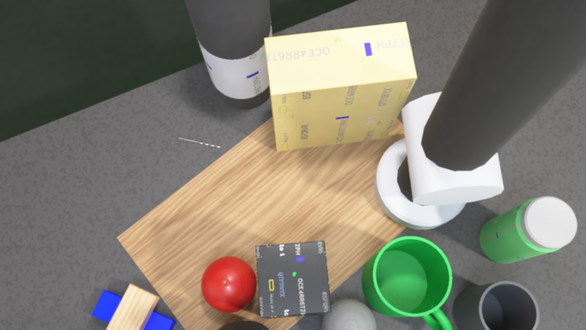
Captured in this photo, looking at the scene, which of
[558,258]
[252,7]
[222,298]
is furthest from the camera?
[558,258]

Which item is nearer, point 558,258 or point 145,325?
point 145,325

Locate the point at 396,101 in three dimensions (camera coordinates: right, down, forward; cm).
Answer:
(11.9, -7.2, 63.5)

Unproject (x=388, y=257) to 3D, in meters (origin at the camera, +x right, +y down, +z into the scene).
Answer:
(0.124, 0.120, 0.718)

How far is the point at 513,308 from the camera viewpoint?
0.66 meters

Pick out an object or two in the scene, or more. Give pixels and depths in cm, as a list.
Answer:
- jar (528, 230): 58.3 cm
- mug (409, 281): 71.0 cm
- box (338, 84): 57.3 cm

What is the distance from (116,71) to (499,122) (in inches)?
34.00

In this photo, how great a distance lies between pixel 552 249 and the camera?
0.59 metres

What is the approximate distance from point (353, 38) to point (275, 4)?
571 millimetres

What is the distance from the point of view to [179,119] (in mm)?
775

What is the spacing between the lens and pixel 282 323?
27.58 inches

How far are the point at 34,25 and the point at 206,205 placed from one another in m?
0.42

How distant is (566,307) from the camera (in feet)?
2.31

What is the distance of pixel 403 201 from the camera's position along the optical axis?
27.83 inches

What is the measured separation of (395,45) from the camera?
23.04 inches

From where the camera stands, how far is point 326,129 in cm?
69.7

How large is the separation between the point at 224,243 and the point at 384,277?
0.21 metres

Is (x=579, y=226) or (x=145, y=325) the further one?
(x=579, y=226)
